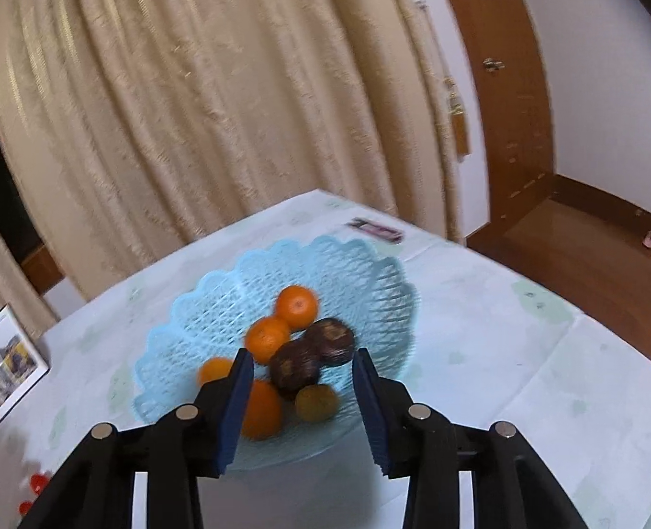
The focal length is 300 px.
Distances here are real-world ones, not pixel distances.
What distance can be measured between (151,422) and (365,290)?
7.30 inches

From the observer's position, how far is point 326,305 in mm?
257

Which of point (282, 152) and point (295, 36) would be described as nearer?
point (295, 36)

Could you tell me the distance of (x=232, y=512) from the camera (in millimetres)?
127

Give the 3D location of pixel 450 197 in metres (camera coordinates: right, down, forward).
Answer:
(0.419, -0.226, 0.906)

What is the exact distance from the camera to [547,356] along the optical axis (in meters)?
0.156

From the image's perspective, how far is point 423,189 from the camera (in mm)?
860

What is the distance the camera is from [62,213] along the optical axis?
49.6 cm

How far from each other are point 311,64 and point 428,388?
760mm

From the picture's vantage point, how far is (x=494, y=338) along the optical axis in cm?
18.7

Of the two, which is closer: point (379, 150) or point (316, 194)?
point (316, 194)

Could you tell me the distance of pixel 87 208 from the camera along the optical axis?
53.0 centimetres

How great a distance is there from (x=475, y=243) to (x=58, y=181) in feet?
5.487

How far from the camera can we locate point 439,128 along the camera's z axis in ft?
2.586

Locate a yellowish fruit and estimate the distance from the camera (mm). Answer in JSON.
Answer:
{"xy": [315, 402], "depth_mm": 160}

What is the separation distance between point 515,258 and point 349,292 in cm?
146.7

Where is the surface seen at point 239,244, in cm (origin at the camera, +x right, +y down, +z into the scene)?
(-13.6, -3.3, 45.1)

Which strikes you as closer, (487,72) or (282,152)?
(282,152)

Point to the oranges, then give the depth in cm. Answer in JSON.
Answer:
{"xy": [267, 338], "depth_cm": 20.8}
